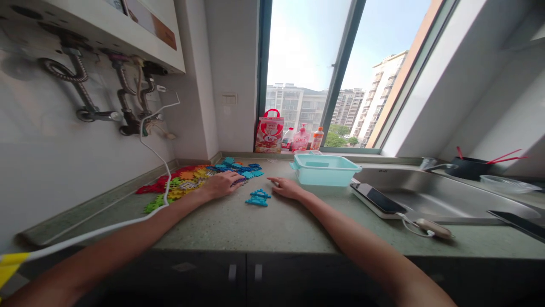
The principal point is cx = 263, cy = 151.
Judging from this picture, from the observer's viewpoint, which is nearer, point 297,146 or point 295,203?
point 295,203

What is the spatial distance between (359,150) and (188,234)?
48.44 inches

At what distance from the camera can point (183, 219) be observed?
1.171ft

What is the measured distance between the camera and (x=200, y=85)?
0.55 m

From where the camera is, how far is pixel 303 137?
844mm

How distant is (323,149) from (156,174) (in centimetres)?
114.9

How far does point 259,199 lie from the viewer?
0.41 metres

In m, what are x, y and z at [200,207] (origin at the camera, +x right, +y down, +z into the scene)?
(-0.193, 0.226, 0.402)

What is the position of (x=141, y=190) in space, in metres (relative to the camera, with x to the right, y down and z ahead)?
(-0.448, 0.189, 0.481)

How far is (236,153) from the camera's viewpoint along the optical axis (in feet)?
2.83

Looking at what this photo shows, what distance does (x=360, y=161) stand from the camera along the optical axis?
100.3 centimetres

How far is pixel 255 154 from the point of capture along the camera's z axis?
0.86 metres

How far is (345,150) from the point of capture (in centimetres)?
107.7

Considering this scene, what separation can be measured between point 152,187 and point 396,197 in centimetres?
126.5

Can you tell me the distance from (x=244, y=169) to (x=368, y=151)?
973mm

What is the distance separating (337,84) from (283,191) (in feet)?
2.70

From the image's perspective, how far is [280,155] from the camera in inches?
33.19

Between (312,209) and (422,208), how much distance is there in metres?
0.76

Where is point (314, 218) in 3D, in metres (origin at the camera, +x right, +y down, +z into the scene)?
(0.144, 0.248, 0.372)
